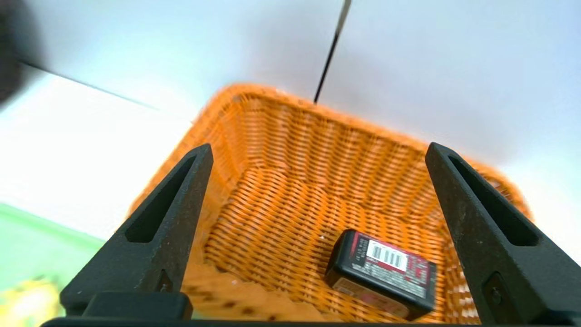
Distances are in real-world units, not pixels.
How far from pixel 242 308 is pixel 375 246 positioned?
0.410ft

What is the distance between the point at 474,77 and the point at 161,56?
0.939ft

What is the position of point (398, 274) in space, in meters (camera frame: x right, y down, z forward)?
(0.084, 0.087, 0.233)

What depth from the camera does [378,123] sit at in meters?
0.288

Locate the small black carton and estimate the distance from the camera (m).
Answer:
(383, 272), 0.232 m

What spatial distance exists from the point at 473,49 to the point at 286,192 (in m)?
0.208

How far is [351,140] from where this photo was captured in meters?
0.289

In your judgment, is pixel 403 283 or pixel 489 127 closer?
pixel 403 283

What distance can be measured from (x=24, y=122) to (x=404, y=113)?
39.5cm

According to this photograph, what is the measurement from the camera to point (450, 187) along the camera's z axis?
101 millimetres

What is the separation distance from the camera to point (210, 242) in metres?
0.270

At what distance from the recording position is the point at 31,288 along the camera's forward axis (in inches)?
8.73

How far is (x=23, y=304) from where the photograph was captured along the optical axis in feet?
0.704

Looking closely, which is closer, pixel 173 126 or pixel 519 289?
pixel 519 289

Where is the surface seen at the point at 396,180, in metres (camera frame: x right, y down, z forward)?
(0.105, 0.016, 0.298)

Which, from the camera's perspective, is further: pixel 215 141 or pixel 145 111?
pixel 145 111

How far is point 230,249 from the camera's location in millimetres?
269

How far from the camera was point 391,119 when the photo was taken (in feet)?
0.923
